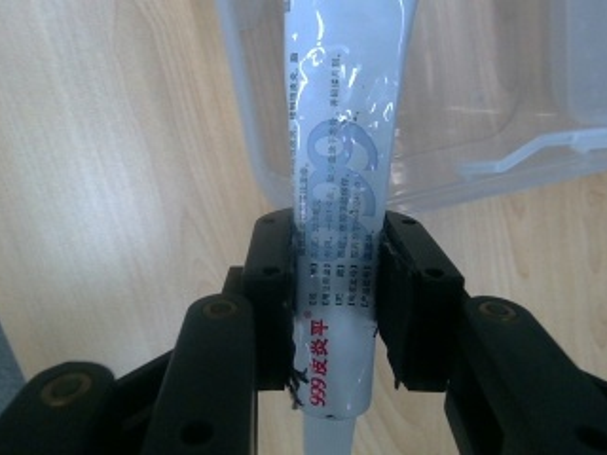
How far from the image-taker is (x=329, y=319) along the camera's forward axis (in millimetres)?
94

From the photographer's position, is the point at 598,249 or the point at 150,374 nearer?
the point at 150,374

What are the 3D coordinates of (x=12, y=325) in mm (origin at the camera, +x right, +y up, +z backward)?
(-182, -61, -251)

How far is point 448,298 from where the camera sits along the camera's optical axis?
7.6 cm

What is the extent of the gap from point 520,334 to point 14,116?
10.34 inches

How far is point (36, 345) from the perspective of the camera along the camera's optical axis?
0.257 meters

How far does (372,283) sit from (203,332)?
0.140ft

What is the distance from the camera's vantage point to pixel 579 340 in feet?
1.087

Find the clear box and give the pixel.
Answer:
(499,105)

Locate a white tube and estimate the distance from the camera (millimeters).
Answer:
(338, 218), 89 millimeters

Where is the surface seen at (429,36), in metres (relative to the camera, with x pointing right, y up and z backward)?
(0.077, 0.116, -0.252)

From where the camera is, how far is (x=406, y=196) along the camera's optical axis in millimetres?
275

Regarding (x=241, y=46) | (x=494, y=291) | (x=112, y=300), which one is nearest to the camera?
(x=241, y=46)

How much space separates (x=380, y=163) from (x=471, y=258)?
236 millimetres

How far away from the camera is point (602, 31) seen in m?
0.270

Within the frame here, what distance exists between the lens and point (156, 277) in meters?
0.259

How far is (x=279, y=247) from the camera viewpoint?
3.47 inches

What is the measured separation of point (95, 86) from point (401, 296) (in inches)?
8.63

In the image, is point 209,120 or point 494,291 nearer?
point 209,120
